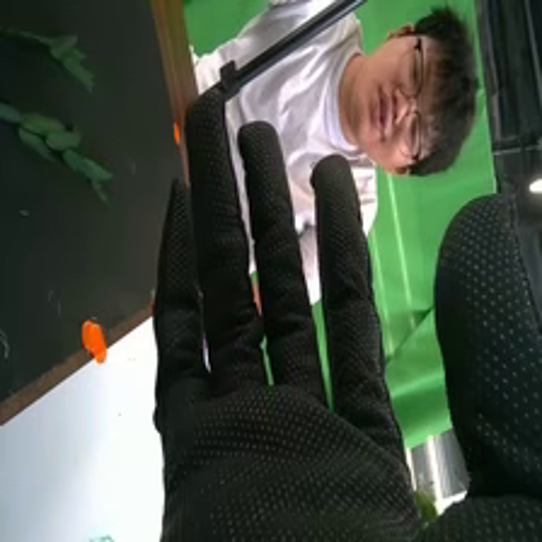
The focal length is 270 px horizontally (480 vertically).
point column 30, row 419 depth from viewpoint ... 15.6 cm
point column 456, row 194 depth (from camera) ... 131.1 cm
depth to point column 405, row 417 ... 156.5 cm
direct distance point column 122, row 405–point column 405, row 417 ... 166.0 cm
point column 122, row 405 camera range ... 22.2 cm
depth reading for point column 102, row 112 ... 25.5 cm
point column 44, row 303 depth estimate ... 17.5 cm
